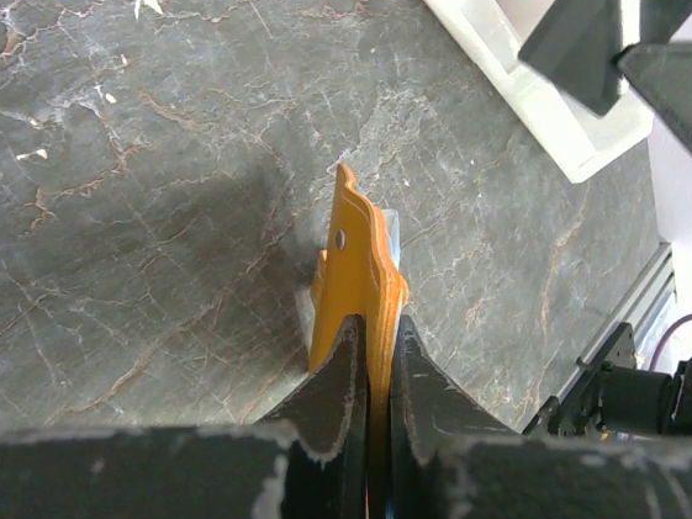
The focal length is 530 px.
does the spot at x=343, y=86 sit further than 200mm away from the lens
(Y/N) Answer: Y
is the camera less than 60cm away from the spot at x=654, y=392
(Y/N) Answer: Y
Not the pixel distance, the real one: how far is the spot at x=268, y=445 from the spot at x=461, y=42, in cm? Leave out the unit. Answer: 31.6
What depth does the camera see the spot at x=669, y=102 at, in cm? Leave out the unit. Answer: 23.3
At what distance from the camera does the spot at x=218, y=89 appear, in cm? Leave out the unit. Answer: 22.8
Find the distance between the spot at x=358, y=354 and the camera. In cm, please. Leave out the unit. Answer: 11.1
